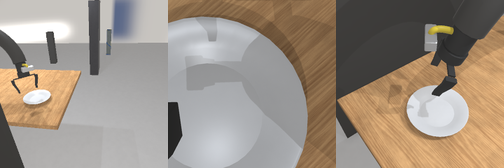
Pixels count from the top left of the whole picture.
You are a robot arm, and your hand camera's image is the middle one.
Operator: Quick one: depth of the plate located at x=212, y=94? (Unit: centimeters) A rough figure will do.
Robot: approx. 21 centimeters
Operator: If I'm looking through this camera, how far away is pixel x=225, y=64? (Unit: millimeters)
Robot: approx. 210 millimeters
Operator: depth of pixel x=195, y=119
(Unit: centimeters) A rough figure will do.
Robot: approx. 21 centimeters
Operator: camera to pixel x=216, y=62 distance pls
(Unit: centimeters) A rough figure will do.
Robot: approx. 21 centimeters
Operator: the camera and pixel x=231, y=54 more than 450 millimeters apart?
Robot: no
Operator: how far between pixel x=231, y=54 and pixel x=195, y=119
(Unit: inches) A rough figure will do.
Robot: approx. 3 inches
